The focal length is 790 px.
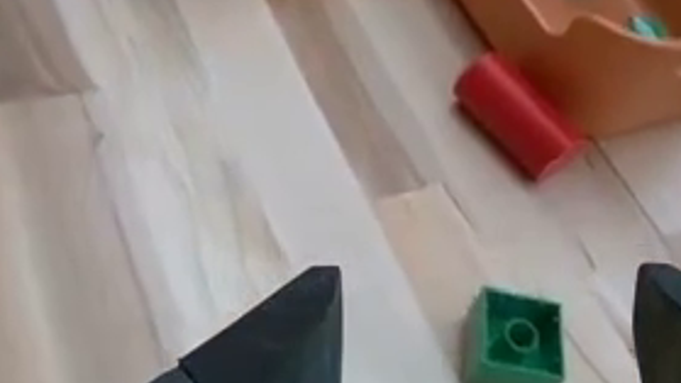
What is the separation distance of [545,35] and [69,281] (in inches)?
8.85

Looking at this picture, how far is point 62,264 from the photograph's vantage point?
0.295 m

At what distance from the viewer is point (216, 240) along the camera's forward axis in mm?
313

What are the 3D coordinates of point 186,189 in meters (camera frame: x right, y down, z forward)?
(-0.061, -0.001, 0.325)

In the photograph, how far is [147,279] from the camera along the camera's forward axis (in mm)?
297

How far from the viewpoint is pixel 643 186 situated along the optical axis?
1.240 ft

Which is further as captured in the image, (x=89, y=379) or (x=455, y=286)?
(x=455, y=286)

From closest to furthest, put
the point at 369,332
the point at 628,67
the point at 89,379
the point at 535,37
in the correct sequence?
the point at 89,379 → the point at 369,332 → the point at 628,67 → the point at 535,37

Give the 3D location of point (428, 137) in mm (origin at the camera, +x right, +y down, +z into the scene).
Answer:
(42, -25, 368)

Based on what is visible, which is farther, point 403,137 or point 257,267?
point 403,137

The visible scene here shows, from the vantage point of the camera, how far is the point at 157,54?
0.365 metres

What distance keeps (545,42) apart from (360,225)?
12.1cm

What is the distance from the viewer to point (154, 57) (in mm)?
363

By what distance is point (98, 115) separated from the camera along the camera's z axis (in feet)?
1.107

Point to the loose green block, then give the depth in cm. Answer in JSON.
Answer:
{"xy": [508, 337], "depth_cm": 28.8}

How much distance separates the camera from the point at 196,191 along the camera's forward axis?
1.066 feet

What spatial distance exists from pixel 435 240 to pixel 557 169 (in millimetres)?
76

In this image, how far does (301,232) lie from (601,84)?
0.150 metres
